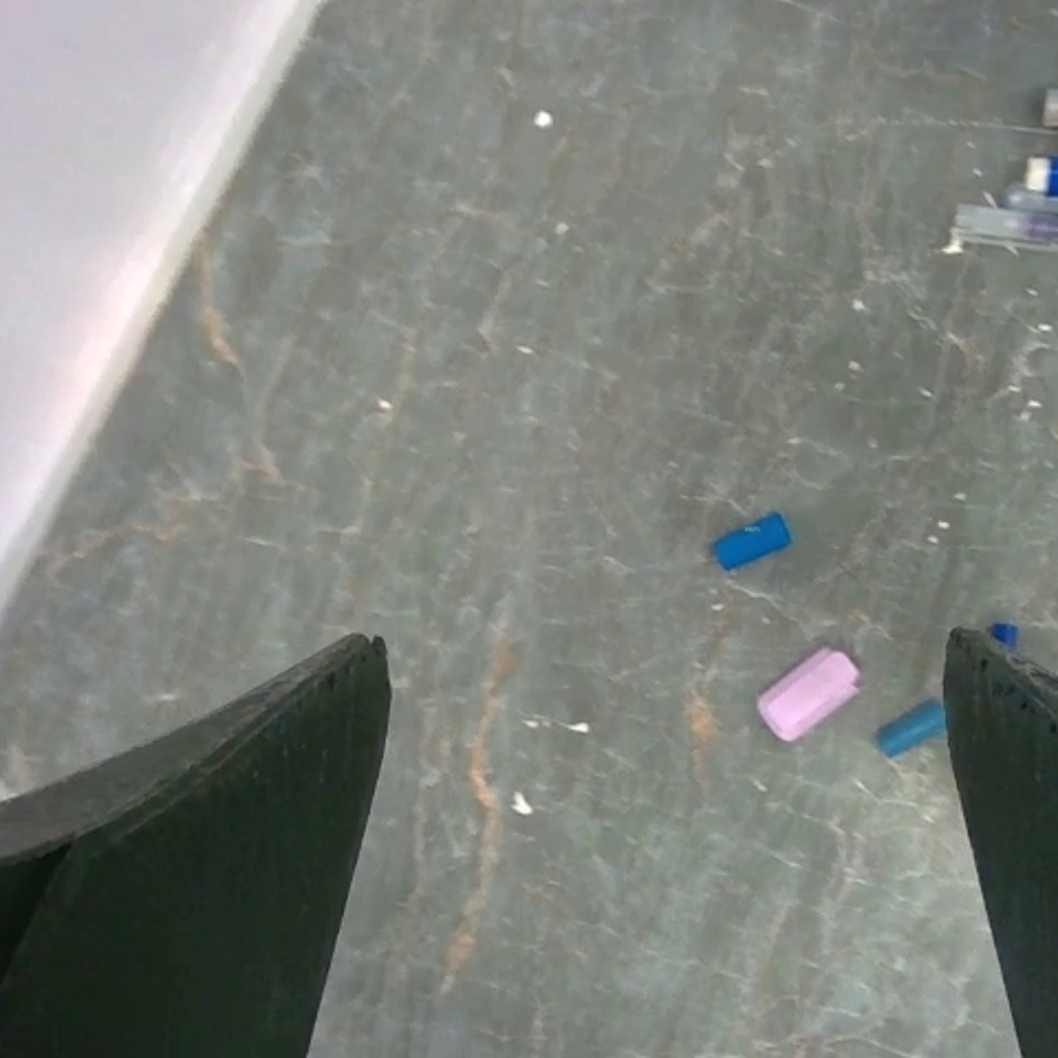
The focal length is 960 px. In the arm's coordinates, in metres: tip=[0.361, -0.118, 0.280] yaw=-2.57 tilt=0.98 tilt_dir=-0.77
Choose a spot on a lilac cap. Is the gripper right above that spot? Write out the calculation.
Lilac cap: at (812, 693)
Where the gripper would land: (866, 611)
Gap right in the image ≈ -0.020 m
Gap up in the image ≈ -0.033 m
Image right, in the arm's axes = (cos(yaw), sin(yaw)) = (cos(-2.57), sin(-2.57)) = (-0.841, -0.541)
Image up, in the arm's axes = (-sin(yaw), cos(yaw)) = (0.541, -0.841)
Move = gap right × image right + gap up × image up = -0.020 × (-0.841, -0.541) + (-0.033) × (0.541, -0.841) = (-0.001, 0.039) m
New position = tip + move = (0.361, -0.118) + (-0.001, 0.039) = (0.360, -0.079) m
Length of the move = √((-0.001)² + 0.039²) = 0.039 m
Lined up (within 0.02 m)? 0.039 ≥ 0.02, so no
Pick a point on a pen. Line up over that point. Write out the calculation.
Pen: at (986, 225)
Where the gripper would land: (866, 611)
Gap right in the image ≈ 0.052 m
Gap up in the image ≈ 0.159 m
Image right, in the arm's axes = (cos(yaw), sin(yaw)) = (cos(-2.57), sin(-2.57)) = (-0.841, -0.541)
Image up, in the arm's axes = (-sin(yaw), cos(yaw)) = (0.541, -0.841)
Move = gap right × image right + gap up × image up = 0.052 × (-0.841, -0.541) + 0.159 × (0.541, -0.841) = (0.042, -0.162) m
New position = tip + move = (0.361, -0.118) + (0.042, -0.162) = (0.403, -0.280) m
Length of the move = √(0.042² + (-0.162)²) = 0.167 m
Lined up before the move (within 0.02 m)? 0.167 ≥ 0.02, so no
